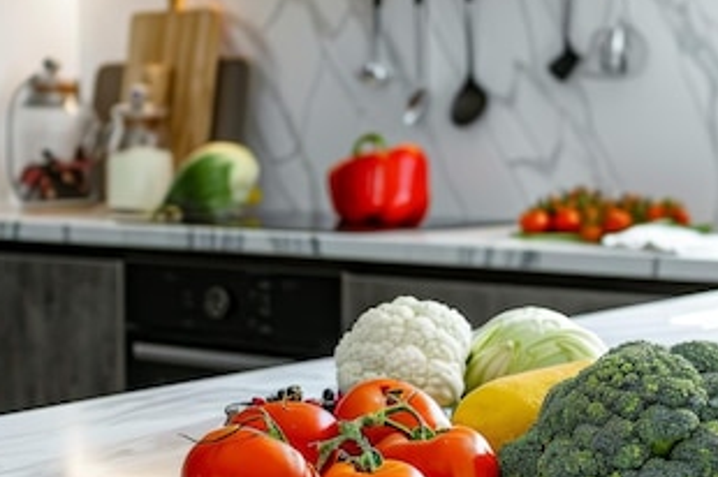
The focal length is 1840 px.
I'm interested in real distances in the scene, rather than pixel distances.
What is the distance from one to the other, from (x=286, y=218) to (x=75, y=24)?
107 cm

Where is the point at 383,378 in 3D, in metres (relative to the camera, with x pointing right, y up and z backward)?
(0.02, -0.12, -1.54)

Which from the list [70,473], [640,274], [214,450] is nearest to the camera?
[214,450]

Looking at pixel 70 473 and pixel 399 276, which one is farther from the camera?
pixel 399 276

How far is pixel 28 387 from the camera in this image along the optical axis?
404 cm

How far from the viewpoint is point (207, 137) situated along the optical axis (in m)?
4.46

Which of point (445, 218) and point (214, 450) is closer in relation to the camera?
point (214, 450)

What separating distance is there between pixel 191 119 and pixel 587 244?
4.62 ft

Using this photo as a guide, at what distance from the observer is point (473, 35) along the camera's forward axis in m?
4.09

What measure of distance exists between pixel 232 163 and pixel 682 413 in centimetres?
289

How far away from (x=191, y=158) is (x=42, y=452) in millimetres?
2719

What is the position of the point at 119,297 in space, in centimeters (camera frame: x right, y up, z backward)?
(-50, -12, -384)

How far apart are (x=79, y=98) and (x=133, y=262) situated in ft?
3.68

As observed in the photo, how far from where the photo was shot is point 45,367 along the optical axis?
13.1ft

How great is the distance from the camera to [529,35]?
13.1 ft

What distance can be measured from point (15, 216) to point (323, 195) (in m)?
0.73

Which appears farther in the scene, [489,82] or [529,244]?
[489,82]

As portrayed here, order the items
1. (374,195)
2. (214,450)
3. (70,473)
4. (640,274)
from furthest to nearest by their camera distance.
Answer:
(374,195)
(640,274)
(70,473)
(214,450)

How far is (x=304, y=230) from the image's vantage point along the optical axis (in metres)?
3.70

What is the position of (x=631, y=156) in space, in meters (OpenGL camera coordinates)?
(0.57, 0.17, -3.89)

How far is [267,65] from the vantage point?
4461 mm

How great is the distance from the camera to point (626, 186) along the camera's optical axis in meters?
3.90

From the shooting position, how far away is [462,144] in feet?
13.6
